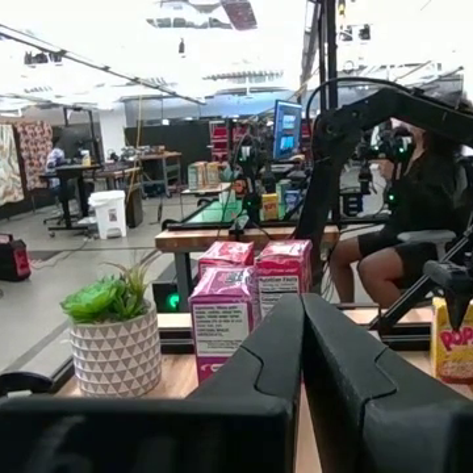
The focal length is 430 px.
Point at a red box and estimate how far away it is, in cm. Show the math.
Position in the image: (229, 254)
Edge pixels: (199, 261), (253, 250)
Size in pixels = √((253 − 199)² + (261 − 250)²) = 55 px
Actual size ≈ 5.4 cm
Distance = focal length × actual size ÷ size in pixels = 430 × 5.4 ÷ 55 = 42.2 cm
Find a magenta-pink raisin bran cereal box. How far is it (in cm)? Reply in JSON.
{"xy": [224, 300], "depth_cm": 29.0}
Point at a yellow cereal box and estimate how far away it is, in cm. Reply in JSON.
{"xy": [460, 347], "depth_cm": 61.7}
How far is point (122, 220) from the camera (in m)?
5.583
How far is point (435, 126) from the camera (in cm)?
56.3
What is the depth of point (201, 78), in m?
5.281
